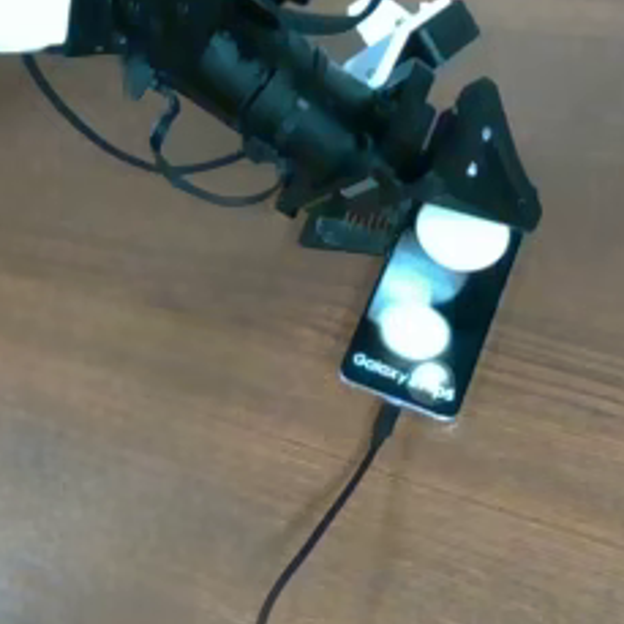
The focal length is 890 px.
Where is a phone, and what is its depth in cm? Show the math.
Position in the image: (423, 325)
Edges: (377, 288), (490, 329)
Apparent span = √((490 − 377)² + (329 − 288)²) = 120 px
Real span ≈ 7.3 cm
Depth = focal length × real span / apparent span = 890 × 7.3 / 120 = 54.1 cm
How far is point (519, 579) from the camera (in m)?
0.446
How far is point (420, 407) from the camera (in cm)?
50.0
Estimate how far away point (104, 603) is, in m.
0.493
